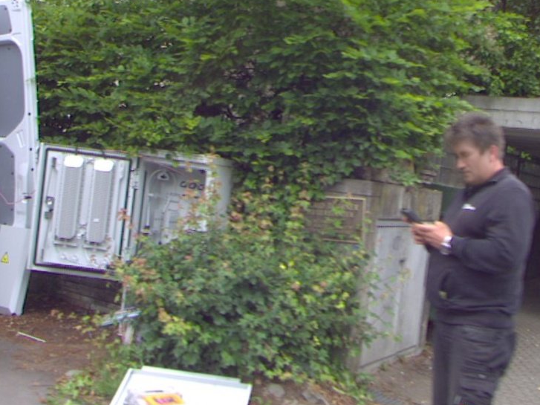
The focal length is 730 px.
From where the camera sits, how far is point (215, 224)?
5.04 meters

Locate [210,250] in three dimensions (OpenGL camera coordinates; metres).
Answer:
(-0.39, -0.31, -4.81)

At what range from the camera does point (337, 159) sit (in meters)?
5.18

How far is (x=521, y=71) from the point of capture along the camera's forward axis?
8.56 m

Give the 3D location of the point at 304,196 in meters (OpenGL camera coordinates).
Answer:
(0.23, 0.04, -4.96)

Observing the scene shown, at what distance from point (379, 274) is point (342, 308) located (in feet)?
2.52

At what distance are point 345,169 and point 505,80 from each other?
4328 millimetres

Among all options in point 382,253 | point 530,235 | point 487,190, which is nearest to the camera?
point 530,235

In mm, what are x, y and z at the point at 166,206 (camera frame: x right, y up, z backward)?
(-830, -29, -5836)

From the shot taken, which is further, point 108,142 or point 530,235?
point 108,142

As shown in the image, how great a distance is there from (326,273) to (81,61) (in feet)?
9.22

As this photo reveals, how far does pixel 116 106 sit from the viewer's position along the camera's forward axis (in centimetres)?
575

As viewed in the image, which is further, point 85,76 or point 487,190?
point 85,76

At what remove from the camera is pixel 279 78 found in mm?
5228

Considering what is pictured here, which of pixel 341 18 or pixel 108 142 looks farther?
pixel 108 142

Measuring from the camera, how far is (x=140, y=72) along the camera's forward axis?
220 inches

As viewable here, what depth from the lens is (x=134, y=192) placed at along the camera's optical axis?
5670 mm

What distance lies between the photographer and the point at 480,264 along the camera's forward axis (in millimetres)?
2970

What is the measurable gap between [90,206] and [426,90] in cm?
265

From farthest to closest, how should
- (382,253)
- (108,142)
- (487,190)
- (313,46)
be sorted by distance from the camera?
(108,142) > (382,253) > (313,46) > (487,190)

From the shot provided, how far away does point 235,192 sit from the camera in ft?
18.0

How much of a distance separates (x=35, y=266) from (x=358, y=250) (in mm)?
2488

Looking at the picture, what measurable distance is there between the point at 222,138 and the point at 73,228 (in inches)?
51.8
